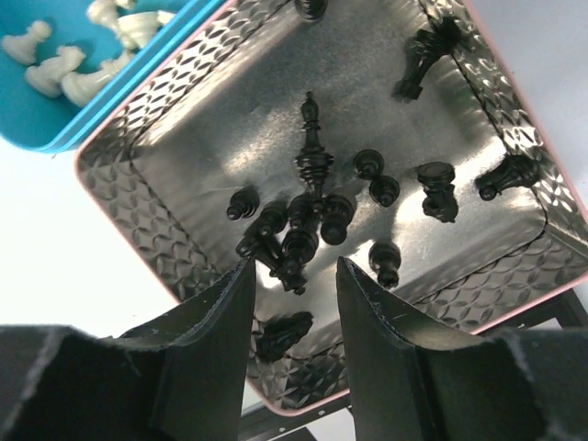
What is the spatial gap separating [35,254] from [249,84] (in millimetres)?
189

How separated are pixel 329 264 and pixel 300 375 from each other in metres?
0.07

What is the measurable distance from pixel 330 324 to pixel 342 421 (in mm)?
67

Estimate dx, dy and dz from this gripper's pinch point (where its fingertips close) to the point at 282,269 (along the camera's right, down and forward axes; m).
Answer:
(-0.008, 0.010, 0.054)

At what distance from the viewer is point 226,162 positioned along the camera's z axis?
199 mm

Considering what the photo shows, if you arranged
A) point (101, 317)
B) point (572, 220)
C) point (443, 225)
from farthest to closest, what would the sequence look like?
point (101, 317) > point (443, 225) > point (572, 220)

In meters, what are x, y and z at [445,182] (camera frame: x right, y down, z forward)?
(0.070, -0.019, 0.171)

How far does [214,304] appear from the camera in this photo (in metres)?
0.09

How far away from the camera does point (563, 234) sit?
164 millimetres

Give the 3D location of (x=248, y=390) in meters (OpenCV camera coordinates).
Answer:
(-0.035, 0.117, 0.249)

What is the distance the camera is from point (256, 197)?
203 mm

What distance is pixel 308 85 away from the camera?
0.594 ft

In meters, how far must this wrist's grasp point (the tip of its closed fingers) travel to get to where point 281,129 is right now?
0.08

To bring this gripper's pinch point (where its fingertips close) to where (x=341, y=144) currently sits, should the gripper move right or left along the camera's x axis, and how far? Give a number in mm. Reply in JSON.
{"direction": "right", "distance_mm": 24}

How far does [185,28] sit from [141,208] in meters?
0.10

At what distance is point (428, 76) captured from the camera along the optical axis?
17.2 cm

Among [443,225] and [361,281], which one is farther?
[443,225]

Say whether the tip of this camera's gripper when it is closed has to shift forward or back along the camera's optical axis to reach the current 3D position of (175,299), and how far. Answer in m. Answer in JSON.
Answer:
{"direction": "forward", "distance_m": 0.026}

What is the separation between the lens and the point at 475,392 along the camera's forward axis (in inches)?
1.54

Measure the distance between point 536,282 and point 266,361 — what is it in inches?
5.67

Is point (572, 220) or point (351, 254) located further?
point (351, 254)

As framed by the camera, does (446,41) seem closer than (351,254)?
Yes

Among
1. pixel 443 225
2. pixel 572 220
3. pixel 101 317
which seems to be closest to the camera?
pixel 572 220

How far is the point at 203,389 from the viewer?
0.220 ft

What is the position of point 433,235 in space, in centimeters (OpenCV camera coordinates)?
(7.3, 0.7, 19.5)

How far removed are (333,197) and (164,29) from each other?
0.11 meters

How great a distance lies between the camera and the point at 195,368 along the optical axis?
6.2 cm
